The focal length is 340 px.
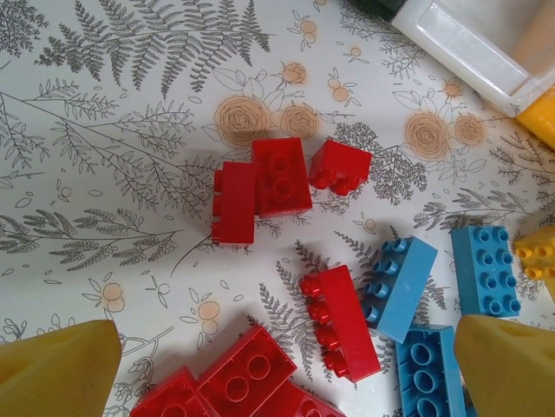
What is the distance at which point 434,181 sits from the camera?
0.862 ft

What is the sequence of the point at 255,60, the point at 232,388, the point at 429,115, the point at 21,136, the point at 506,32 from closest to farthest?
1. the point at 232,388
2. the point at 21,136
3. the point at 255,60
4. the point at 429,115
5. the point at 506,32

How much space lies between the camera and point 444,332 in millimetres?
201

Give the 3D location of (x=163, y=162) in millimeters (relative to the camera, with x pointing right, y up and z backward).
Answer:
(-77, 30, -222)

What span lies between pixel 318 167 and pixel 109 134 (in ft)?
0.452

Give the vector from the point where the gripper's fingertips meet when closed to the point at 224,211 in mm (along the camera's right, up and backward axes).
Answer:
(-34, 33, -99)

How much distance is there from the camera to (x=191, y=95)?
23.5 centimetres

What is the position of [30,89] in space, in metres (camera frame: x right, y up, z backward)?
(-0.160, 0.077, -0.214)

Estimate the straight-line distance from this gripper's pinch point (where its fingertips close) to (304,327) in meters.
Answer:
0.134

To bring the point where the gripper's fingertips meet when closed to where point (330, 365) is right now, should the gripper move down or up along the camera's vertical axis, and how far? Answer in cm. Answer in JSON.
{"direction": "down", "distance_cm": 6.1}

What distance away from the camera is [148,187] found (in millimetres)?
217

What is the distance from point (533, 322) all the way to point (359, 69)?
0.238 metres

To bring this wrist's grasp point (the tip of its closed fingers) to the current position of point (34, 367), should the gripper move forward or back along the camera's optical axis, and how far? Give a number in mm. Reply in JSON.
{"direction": "back", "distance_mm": 27}

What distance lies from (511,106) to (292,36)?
0.175 meters

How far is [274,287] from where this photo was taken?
22.1 centimetres

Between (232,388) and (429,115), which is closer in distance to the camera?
(232,388)

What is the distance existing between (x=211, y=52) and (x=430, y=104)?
0.589 feet

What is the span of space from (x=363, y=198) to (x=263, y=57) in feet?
0.424

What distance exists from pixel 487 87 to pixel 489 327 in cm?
23.4

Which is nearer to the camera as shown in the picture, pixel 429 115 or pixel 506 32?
pixel 429 115

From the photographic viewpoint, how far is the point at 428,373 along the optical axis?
201 millimetres

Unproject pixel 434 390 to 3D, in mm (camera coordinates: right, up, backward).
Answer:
(91, -107, -198)

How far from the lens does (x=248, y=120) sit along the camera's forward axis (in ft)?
0.789

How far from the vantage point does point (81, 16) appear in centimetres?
23.0

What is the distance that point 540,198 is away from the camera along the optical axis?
28.1 centimetres

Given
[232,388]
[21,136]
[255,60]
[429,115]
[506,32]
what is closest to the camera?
[232,388]
